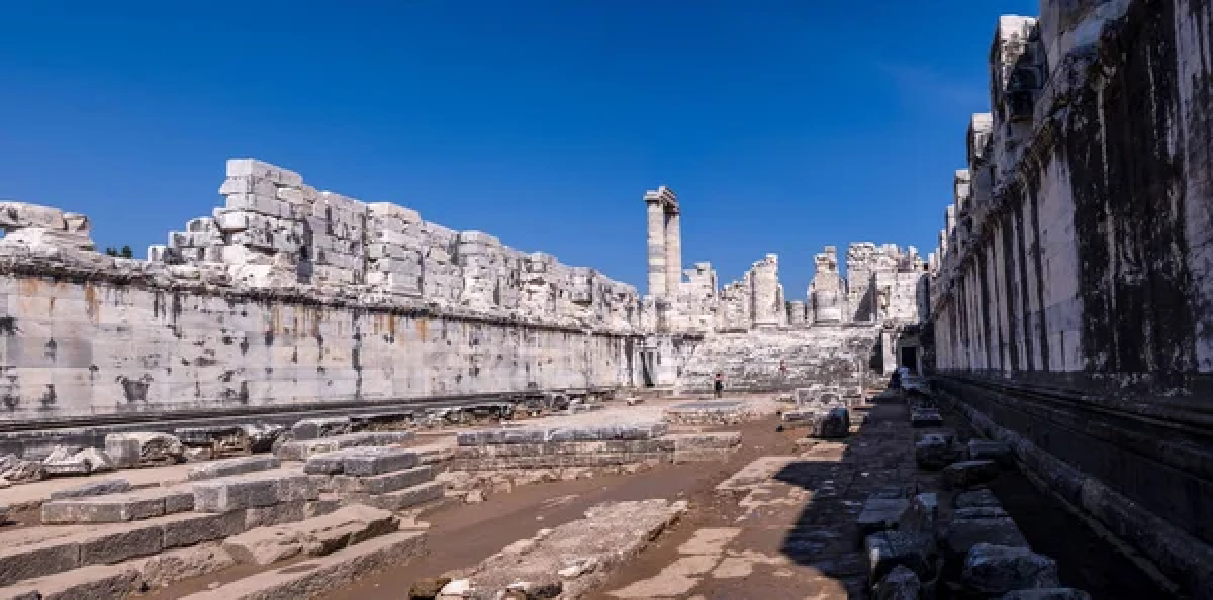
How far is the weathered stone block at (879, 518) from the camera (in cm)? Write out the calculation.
Opposite edges: (858, 514), (903, 514)
Physical size ~ 32.0 cm
Size in the image = 903 - 858 = 45 px
Focal length ~ 890 px
Distance = focal length * physical size / size in the image = 890 * 32.0 / 45 = 632.9 cm
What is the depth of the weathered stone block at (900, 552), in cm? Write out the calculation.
Opposite edges: (865, 554), (936, 554)
Physical size ~ 36.9 cm
Size in the image = 936 - 865 = 71 px
Distance = focal length * physical size / size in the image = 890 * 36.9 / 71 = 462.5 cm
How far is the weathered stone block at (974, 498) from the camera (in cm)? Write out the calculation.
Opposite edges: (953, 505), (1001, 504)
Physical size ~ 33.3 cm
Size in the image = sqrt((1001 - 953)**2 + (505 - 504)**2) = 48 px
Distance = focal length * physical size / size in the image = 890 * 33.3 / 48 = 617.4 cm
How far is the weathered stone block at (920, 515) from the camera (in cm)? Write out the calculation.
Opposite edges: (900, 516), (937, 516)
Physical size ~ 23.2 cm
Size in the image = 937 - 900 = 37 px
Distance = focal length * physical size / size in the image = 890 * 23.2 / 37 = 558.1 cm
